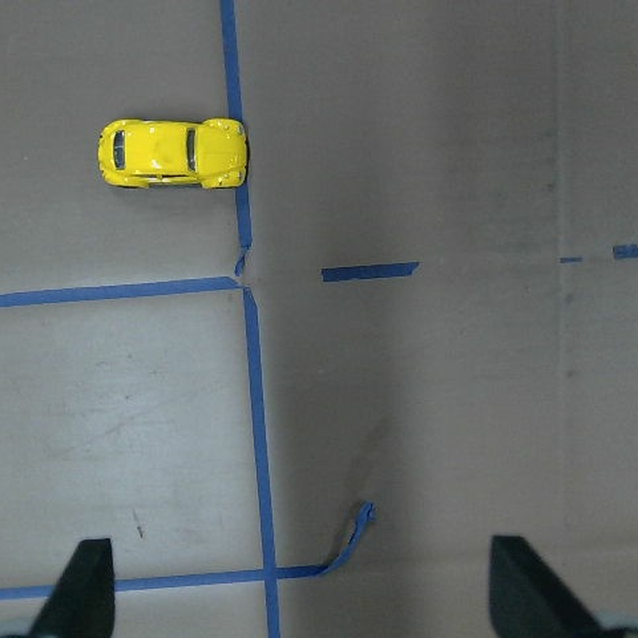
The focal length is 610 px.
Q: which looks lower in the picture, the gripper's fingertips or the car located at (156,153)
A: The gripper's fingertips
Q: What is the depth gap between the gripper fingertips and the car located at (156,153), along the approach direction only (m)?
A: 0.280 m
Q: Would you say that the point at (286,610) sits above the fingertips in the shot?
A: No
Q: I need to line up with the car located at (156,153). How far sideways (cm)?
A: Left 8.2 cm
